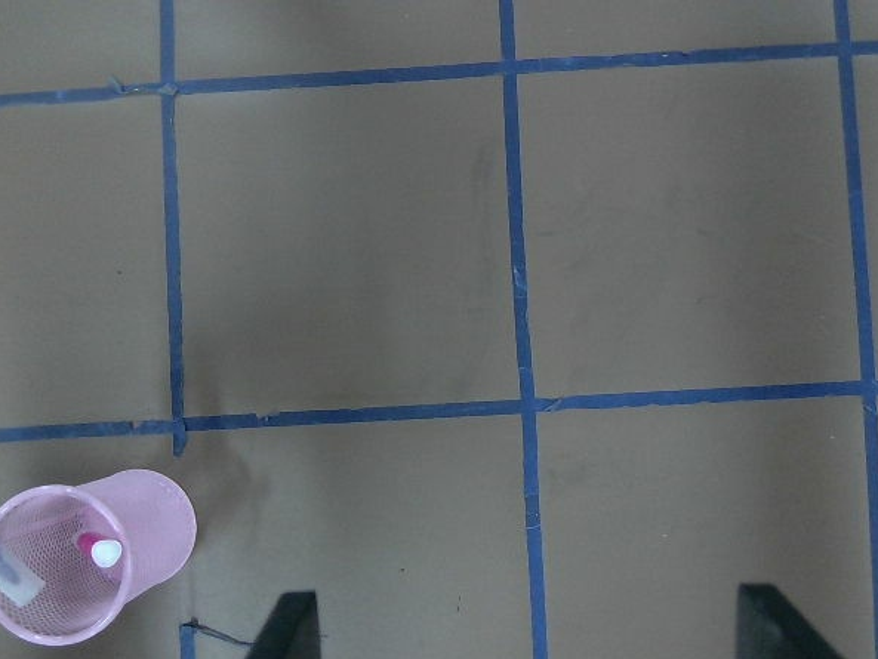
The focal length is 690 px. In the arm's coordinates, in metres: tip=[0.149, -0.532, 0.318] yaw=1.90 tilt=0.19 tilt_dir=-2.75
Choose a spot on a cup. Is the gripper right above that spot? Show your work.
Cup: at (145, 519)
Where the gripper would land: (497, 475)
Offset right in the image: about -0.215 m
Offset up in the image: about -0.016 m
Image right, in the arm's axes = (cos(yaw), sin(yaw)) = (cos(1.90), sin(1.90)) = (-0.323, 0.946)
Image up, in the arm's axes = (-sin(yaw), cos(yaw)) = (-0.946, -0.323)
Move = offset right * image right + offset up * image up = -0.215 * (-0.323, 0.946) + (-0.016) * (-0.946, -0.323) = (0.085, -0.198) m
Goal = tip + move = (0.149, -0.532) + (0.085, -0.198) = (0.234, -0.730) m
Length of the move = sqrt(0.085^2 + (-0.198)^2) = 0.215 m
Lined up (within 0.02 m)? 0.215 >= 0.02, so no
